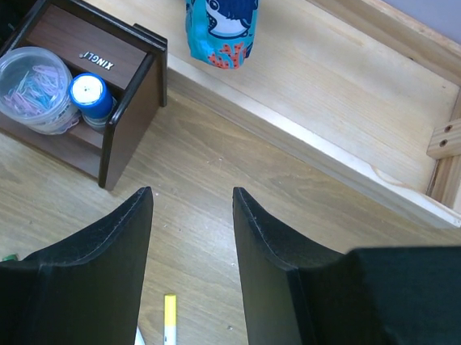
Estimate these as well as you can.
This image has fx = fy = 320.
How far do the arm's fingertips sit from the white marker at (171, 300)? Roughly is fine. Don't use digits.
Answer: two hundred forty-three millimetres
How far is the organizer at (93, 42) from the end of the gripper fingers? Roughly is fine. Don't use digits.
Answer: one hundred eighty-four millimetres
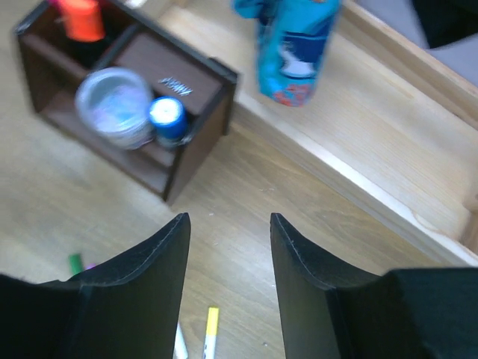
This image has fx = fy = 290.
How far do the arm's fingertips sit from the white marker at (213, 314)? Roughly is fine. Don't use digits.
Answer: two hundred forty-three millimetres
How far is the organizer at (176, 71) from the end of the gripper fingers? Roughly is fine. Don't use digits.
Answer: one hundred eighty millimetres
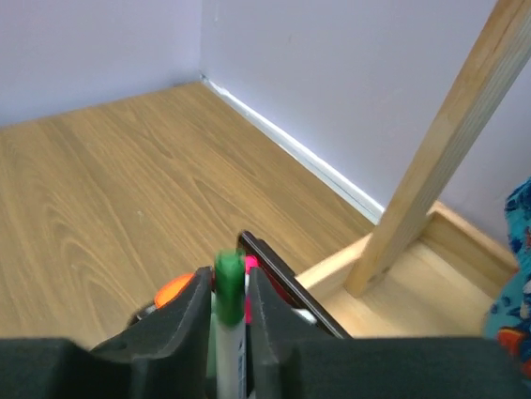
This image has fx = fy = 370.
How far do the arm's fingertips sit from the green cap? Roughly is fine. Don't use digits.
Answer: thirteen millimetres
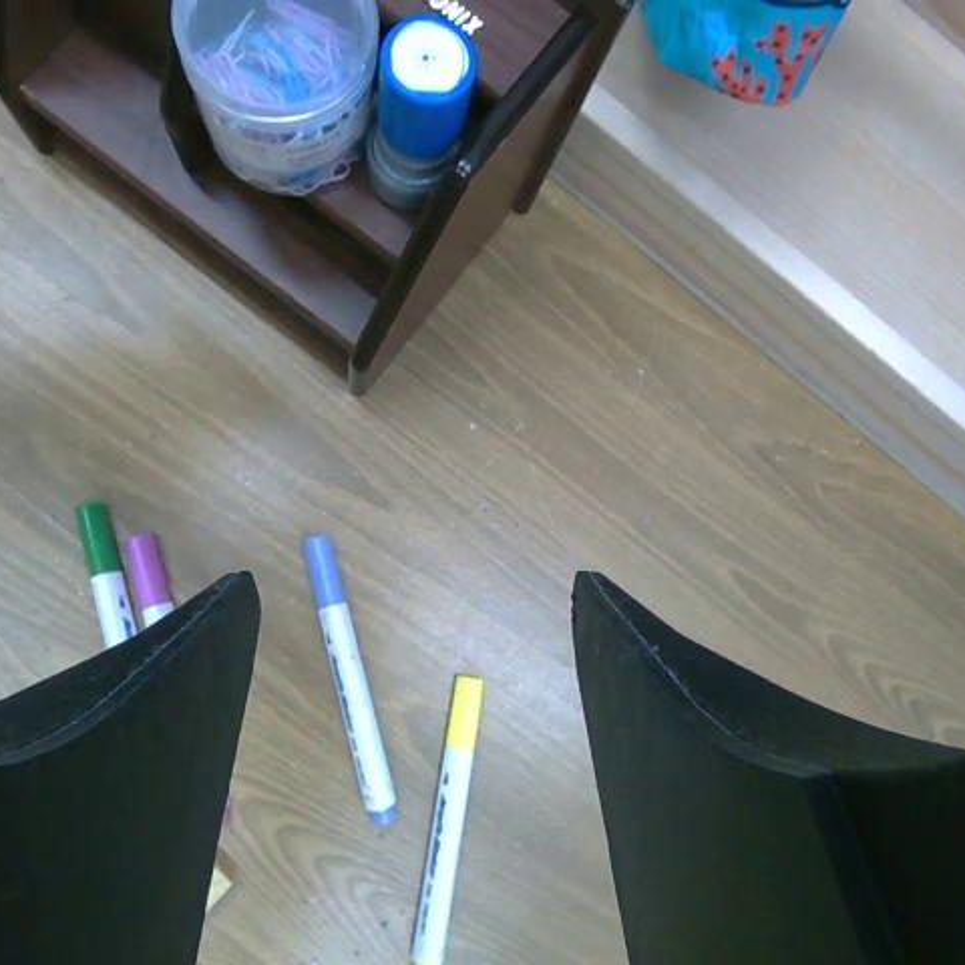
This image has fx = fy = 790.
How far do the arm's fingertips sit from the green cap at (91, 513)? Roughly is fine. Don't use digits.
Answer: two hundred twenty-five millimetres
